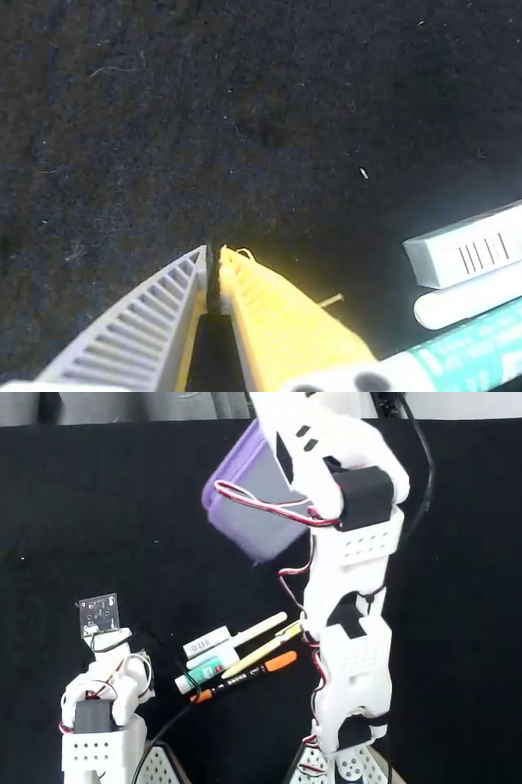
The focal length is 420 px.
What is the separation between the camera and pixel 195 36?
158 mm

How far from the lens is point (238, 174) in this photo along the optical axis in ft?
0.509

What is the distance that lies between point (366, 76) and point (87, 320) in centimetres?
13.7

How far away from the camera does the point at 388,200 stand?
0.159m

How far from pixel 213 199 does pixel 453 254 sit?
3.44 inches

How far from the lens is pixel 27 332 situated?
14.5cm

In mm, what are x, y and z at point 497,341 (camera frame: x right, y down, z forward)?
(79, 49, 142)

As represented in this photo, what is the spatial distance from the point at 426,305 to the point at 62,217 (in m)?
0.134

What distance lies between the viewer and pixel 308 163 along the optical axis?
0.158 meters

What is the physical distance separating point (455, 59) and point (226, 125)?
0.308 feet

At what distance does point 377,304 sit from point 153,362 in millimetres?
95

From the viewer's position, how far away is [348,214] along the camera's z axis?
0.517 feet

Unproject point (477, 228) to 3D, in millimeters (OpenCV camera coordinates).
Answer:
(76, 11, 148)

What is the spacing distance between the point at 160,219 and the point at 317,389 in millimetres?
94

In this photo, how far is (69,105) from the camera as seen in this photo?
152mm

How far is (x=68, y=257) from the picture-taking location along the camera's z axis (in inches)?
5.84

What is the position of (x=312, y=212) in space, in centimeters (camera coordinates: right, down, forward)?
(1.9, 0.6, 15.7)

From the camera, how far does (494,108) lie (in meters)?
0.164
